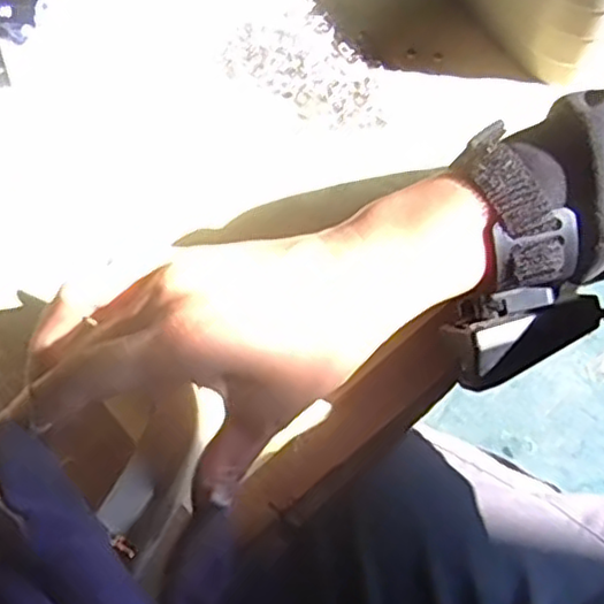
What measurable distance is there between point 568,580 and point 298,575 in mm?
154

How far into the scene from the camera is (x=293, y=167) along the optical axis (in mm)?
445

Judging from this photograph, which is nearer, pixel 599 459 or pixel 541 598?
pixel 541 598

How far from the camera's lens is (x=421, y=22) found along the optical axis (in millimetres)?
506

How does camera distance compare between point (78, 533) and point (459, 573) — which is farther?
point (459, 573)

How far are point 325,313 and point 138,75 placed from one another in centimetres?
25.7

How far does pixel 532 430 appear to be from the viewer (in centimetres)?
117.3

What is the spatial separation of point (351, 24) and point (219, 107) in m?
0.119

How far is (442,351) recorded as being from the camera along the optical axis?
0.352 metres

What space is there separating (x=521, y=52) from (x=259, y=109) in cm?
17.6

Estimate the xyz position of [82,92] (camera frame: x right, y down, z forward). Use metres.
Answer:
(-0.136, -0.132, 0.477)

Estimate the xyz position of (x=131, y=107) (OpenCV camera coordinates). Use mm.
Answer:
(-104, -121, 472)

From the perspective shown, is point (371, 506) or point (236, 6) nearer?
point (371, 506)

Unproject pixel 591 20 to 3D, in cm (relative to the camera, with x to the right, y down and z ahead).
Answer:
(17.3, -16.8, 42.6)

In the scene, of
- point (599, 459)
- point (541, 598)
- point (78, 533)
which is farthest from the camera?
point (599, 459)

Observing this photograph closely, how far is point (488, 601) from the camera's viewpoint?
0.433 meters

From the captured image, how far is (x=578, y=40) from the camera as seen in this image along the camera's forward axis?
44.2 cm

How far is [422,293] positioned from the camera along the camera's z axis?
30.8 centimetres

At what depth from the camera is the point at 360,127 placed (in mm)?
458

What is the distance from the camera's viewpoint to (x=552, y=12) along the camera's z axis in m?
0.434

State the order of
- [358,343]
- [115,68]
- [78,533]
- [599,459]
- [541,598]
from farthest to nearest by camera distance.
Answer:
[599,459]
[115,68]
[541,598]
[358,343]
[78,533]

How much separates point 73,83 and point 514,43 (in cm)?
28.5

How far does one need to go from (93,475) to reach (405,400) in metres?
0.160
